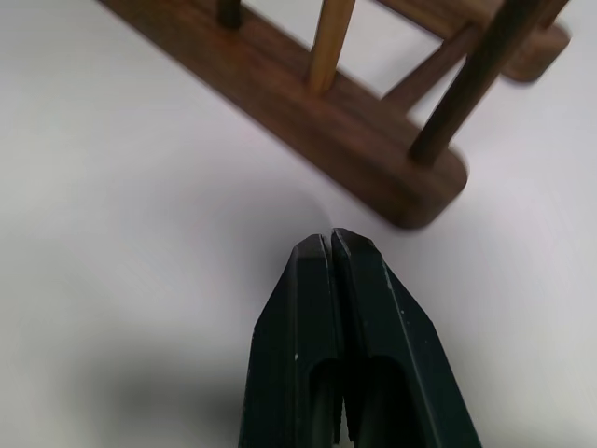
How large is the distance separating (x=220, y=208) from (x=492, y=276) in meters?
0.083

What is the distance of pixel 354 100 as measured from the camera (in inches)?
4.59

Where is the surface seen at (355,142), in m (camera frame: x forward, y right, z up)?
(0.109, 0.019, 0.024)

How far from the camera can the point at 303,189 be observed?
114mm

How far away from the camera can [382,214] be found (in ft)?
0.370

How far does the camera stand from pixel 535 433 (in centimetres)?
9.0

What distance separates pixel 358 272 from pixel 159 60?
11.2 centimetres

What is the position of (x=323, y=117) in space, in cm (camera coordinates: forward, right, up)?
(11.2, 0.9, 3.3)

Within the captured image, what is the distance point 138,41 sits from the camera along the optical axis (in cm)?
13.8

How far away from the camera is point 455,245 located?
0.112 m

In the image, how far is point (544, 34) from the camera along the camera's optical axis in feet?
0.489

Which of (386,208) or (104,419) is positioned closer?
(104,419)

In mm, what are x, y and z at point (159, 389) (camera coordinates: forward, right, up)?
(84, -31, -38)

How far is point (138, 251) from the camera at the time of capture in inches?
3.90

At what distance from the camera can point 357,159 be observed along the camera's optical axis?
0.109m

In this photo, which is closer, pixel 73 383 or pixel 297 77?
pixel 73 383

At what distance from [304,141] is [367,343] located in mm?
75

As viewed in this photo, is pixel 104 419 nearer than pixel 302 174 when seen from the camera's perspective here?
Yes

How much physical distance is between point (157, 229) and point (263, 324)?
53mm
